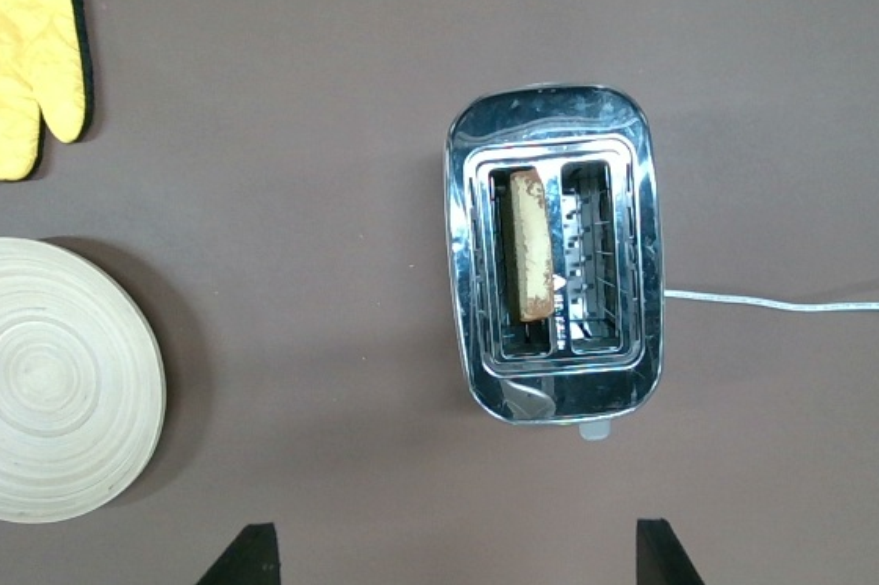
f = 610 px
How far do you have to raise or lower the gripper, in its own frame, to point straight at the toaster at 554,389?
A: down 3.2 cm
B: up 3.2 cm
A
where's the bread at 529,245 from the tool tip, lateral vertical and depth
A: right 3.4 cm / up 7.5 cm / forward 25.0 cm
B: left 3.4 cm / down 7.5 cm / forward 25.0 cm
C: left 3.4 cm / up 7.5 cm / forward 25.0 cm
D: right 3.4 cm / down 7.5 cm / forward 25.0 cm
A
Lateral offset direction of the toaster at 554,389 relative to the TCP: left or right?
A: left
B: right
B
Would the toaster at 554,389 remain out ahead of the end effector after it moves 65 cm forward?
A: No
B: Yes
A
